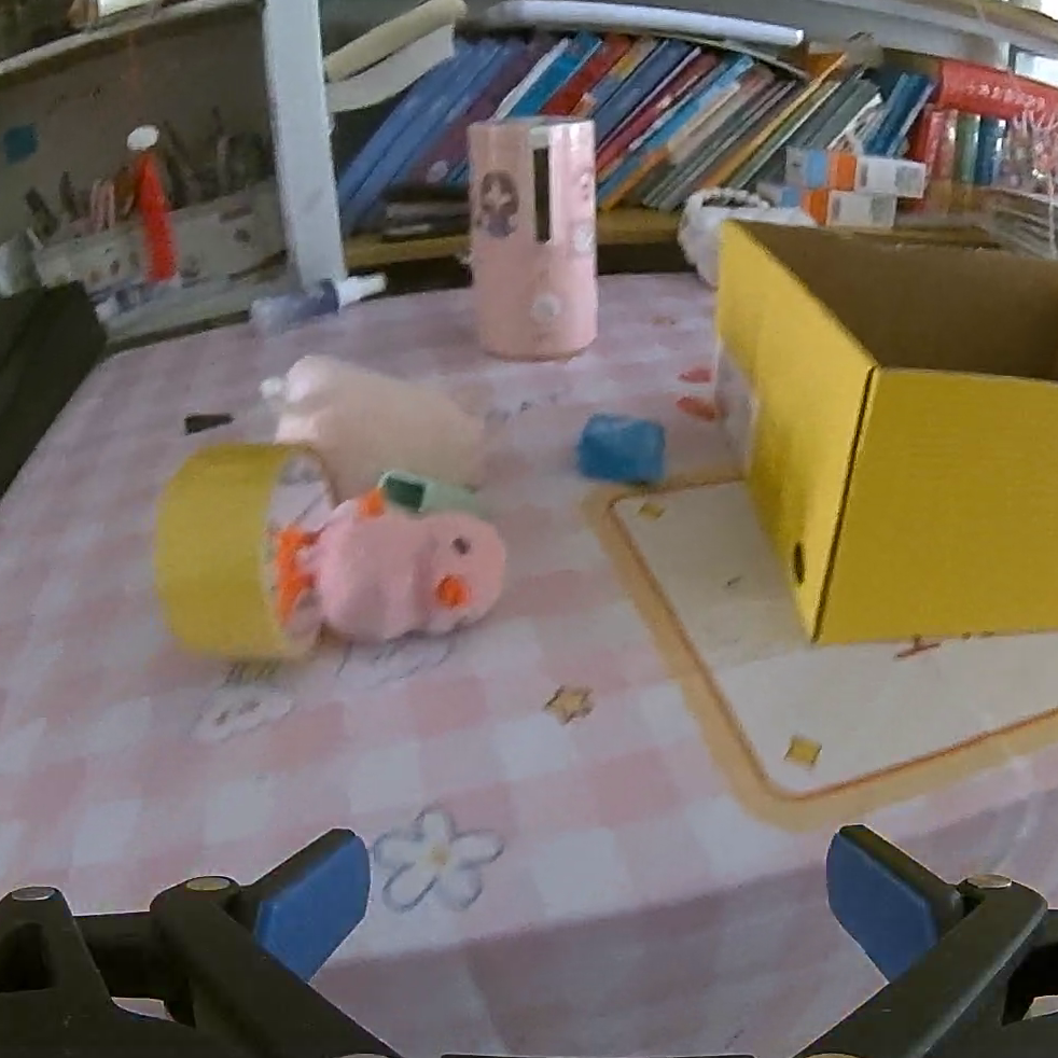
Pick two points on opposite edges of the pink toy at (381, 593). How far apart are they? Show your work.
True size ~ 5.1 cm
Edge pixels: (369, 642), (404, 511)
Size in pixels = sqrt((404 - 369)**2 + (642 - 511)**2) = 136 px
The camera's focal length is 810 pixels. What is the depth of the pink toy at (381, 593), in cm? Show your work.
Distance = focal length * true size / size in pixels = 810 * 5.1 / 136 = 30.4 cm
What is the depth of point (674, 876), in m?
0.235
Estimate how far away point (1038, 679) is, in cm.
29.7
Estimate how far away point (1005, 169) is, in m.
0.724
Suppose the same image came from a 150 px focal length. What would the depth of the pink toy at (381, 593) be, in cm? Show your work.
Distance = focal length * true size / size in pixels = 150 * 5.1 / 136 = 5.6 cm
